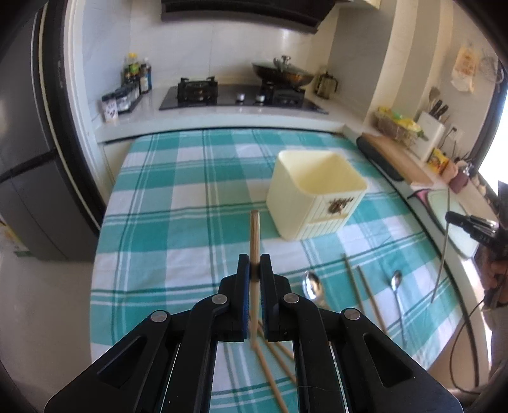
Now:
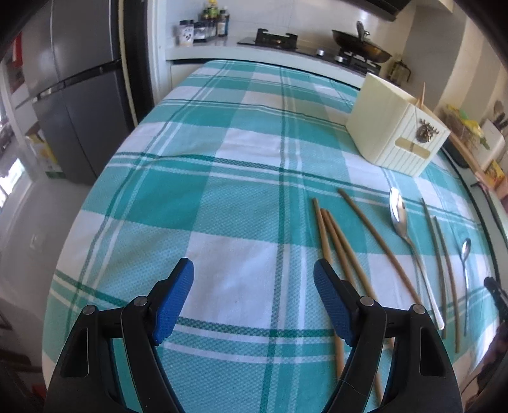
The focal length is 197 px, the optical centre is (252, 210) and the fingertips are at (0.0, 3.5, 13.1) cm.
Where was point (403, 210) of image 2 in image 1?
[317, 286]
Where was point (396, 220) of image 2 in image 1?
[311, 297]
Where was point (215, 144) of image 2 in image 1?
[161, 271]
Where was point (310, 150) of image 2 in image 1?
[234, 253]
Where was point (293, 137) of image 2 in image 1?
[219, 243]
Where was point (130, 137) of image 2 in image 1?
[96, 272]
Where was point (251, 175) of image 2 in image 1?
[194, 296]
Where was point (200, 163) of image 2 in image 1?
[157, 294]
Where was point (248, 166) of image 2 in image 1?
[190, 289]
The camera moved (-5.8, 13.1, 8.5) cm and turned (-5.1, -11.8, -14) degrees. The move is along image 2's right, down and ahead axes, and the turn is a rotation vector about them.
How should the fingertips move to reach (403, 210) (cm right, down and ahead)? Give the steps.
Match in image 1: (317, 286)
Lens distortion: too large to triangulate
Depth: about 19.9 cm
Right of the camera: about 19.6 cm
Down from the camera: about 0.0 cm
From the fingertips = (right, down, depth) - fingertips = (19.6, 0.0, 19.9) - (0.0, 3.5, 13.1) = (19.6, -3.5, 6.8) cm
Between the fingers? no
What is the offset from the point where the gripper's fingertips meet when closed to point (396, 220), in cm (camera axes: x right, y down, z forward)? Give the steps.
Match in image 1: (311, 297)
Lens distortion: too large to triangulate
Depth: about 19.6 cm
Right of the camera: about 17.9 cm
Down from the camera: about 1.3 cm
From the fingertips = (right, down, depth) - fingertips = (17.9, 1.3, 19.6) - (0.0, 3.5, 13.1) = (17.9, -2.2, 6.5) cm
Between the fingers? no
